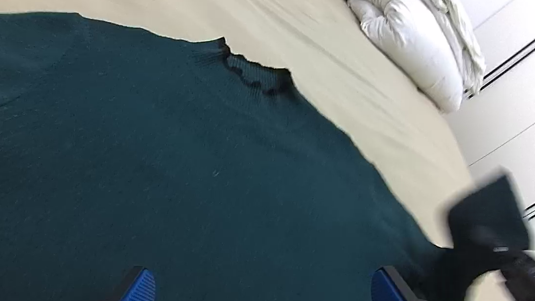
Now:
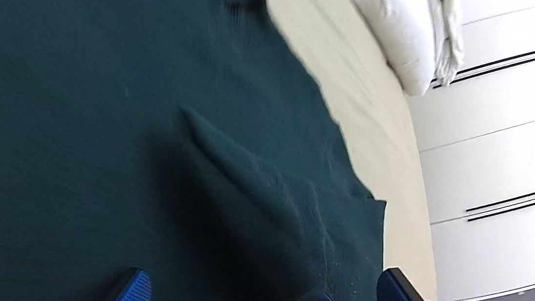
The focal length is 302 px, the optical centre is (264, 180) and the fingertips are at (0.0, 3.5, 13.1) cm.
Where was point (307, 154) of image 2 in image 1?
[350, 192]
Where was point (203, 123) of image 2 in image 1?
[269, 184]
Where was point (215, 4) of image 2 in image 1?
[256, 95]
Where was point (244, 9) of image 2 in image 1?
[278, 92]
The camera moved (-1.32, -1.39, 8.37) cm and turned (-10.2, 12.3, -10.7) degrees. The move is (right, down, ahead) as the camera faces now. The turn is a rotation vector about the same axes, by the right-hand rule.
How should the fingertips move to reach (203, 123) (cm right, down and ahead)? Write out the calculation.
Match in image 1: (269, 184)
Lens distortion: small
With the camera's turn undone = (269, 184) rotated by (10.2, -12.3, 10.7) degrees = (207, 124)
Disparity in x = 207 - 203 = 4 px, too small to triangulate
Depth ≈ 16.3 cm
Right of the camera = (x - centre x) * depth / focal length = (203 - 264) * 16.3 / 302 = -3.3 cm
Down from the camera = (y - centre y) * depth / focal length = (123 - 180) * 16.3 / 302 = -3.1 cm
From the fingertips = (right, down, depth) - fingertips = (-3.3, -3.1, 16.3) - (0.0, 3.5, 13.1) = (-3.3, -6.6, 3.2) cm
Between the fingers? no
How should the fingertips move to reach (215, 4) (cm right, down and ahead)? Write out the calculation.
Match in image 1: (256, 95)
Lens distortion: too large to triangulate
Depth ≈ 21.4 cm
Right of the camera ≈ -4.0 cm
Down from the camera ≈ -14.4 cm
From the fingertips = (right, down, depth) - fingertips = (-4.0, -14.4, 21.4) - (0.0, 3.5, 13.1) = (-4.0, -17.9, 8.3) cm
Between the fingers? no
